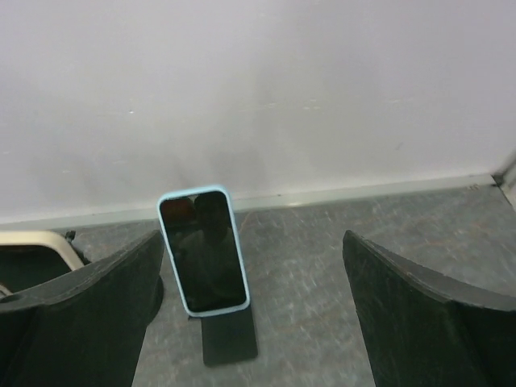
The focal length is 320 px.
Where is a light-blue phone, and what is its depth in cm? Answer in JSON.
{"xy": [199, 230], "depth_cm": 32.7}
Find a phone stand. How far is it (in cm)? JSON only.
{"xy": [228, 334], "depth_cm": 41.7}
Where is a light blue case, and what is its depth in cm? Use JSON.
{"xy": [178, 193], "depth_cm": 31.0}
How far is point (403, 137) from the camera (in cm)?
46.9
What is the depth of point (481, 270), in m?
0.449
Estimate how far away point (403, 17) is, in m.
0.324
